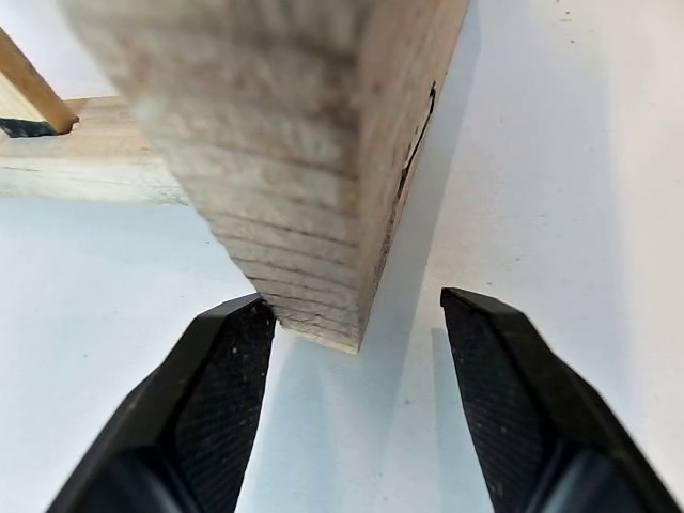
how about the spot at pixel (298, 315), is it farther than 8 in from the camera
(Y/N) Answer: N.
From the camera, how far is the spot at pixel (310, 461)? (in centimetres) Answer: 9.8 cm.
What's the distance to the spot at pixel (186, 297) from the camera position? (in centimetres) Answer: 12.4 cm.
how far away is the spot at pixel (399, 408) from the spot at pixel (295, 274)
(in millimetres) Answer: 59 mm.
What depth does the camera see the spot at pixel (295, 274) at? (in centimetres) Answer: 7.2 cm.
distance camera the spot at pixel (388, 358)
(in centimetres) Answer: 11.0 cm.
